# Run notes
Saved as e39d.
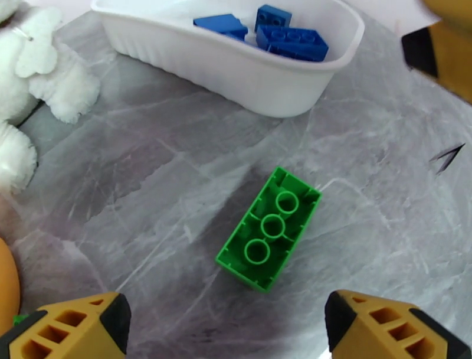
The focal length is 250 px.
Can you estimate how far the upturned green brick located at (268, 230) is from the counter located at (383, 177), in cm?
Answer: 11.4 centimeters
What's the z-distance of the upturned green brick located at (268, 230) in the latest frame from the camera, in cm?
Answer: 13.2 centimeters
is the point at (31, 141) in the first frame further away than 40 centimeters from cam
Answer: no
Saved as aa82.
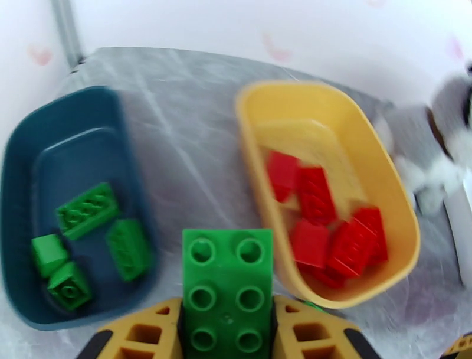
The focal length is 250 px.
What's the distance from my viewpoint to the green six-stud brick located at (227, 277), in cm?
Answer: 7.8 centimeters
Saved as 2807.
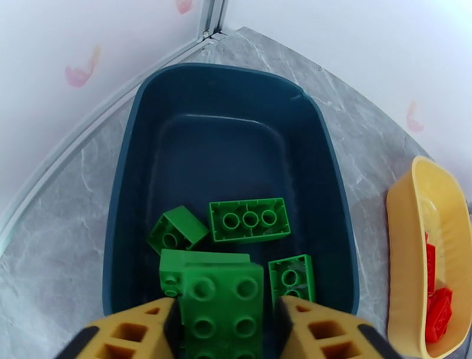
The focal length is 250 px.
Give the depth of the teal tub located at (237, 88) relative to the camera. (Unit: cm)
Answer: 23.3 centimeters
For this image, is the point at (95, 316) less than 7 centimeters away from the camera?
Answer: no
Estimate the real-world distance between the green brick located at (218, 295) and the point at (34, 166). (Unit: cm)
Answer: 29.6 centimeters
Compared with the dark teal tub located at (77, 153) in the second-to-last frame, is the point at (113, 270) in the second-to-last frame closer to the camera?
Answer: yes
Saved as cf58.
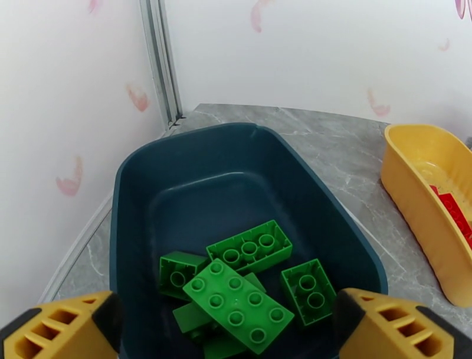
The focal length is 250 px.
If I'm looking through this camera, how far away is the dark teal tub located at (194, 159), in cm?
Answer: 27.6 centimeters
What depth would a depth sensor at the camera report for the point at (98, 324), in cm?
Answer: 6.8 centimeters
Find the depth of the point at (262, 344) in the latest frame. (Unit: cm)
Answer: 11.1 centimeters
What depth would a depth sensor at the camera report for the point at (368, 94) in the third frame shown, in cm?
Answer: 35.7 centimeters
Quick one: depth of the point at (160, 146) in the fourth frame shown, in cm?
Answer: 25.7 centimeters
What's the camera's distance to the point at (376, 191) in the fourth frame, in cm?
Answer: 25.8 centimeters
